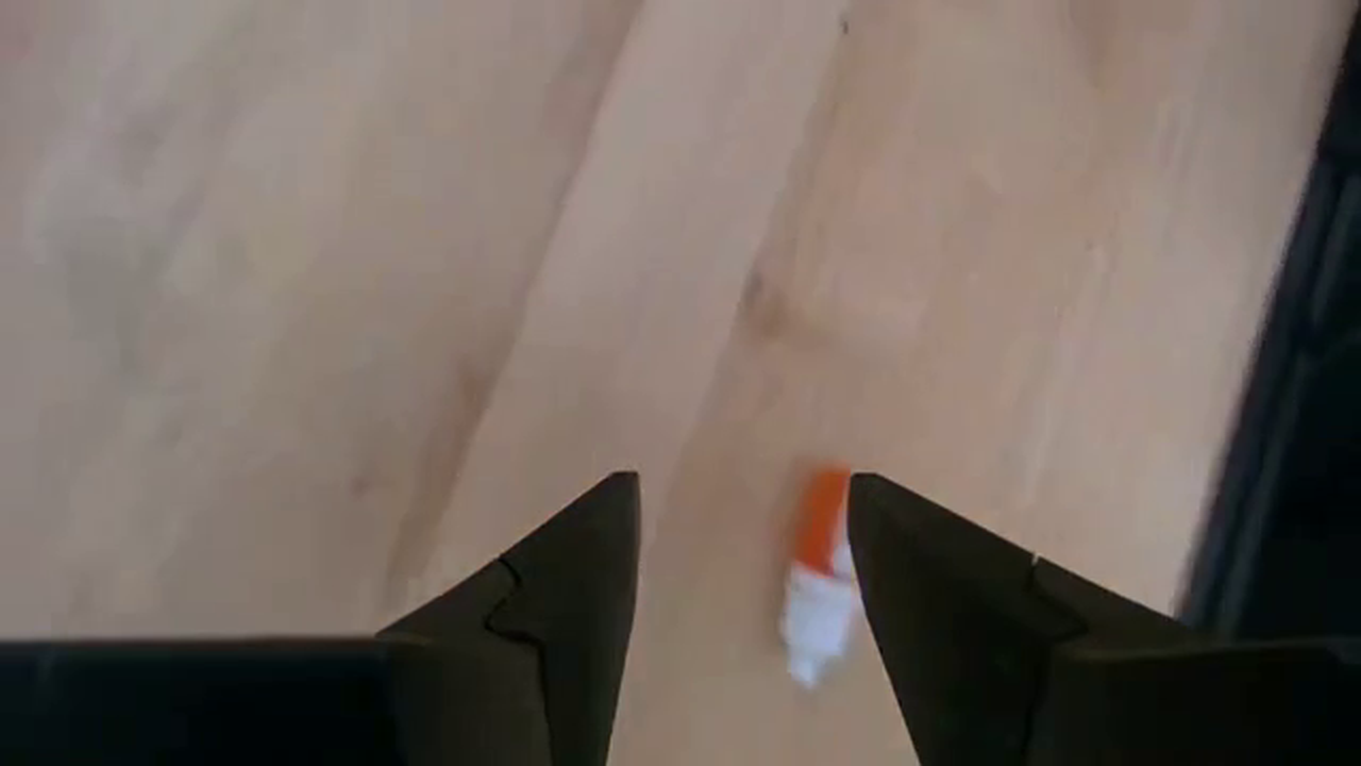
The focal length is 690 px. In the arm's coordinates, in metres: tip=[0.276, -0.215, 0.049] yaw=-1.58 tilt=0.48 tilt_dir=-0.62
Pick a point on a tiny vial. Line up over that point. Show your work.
Tiny vial: at (815, 579)
Going straight down, the gripper lands at: (662, 479)
Error right in the picture ≈ 0.034 m
Error up in the picture ≈ -0.023 m
Picture right, in the arm's axes = (cos(yaw), sin(yaw)) = (cos(-1.58), sin(-1.58)) = (-0.009, -1.000)
Picture up, in the arm's axes = (-sin(yaw), cos(yaw)) = (1.000, -0.009)
Move = error right * picture right + error up * picture up = 0.034 * (-0.009, -1.000) + (-0.023) * (1.000, -0.009) = (-0.023, -0.034) m
Target = tip + move = (0.276, -0.215) + (-0.023, -0.034) = (0.253, -0.249) m
Distance to move = sqrt((-0.023)^2 + (-0.034)^2) = 0.041 m
Already lined up (within 0.02 m)? 0.041 >= 0.02, so no
